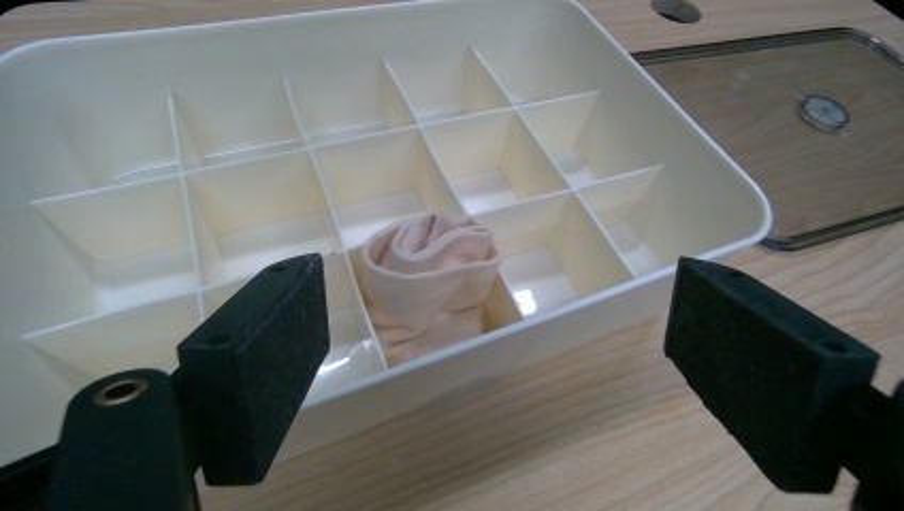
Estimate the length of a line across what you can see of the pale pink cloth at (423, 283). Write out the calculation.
Actual size ≈ 5.5 cm
Edge pixels: (368, 303), (498, 257)
Size in pixels = √((498 − 368)² + (303 − 257)²) = 138 px
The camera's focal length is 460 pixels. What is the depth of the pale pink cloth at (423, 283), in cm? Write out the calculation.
Distance = focal length × actual size ÷ size in pixels = 460 × 5.5 ÷ 138 = 18.3 cm
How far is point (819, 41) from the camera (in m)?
0.437
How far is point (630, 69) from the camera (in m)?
0.247
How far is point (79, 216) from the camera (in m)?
0.203
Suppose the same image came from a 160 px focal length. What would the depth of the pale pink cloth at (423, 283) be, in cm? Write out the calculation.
Distance = focal length × actual size ÷ size in pixels = 160 × 5.5 ÷ 138 = 6.4 cm
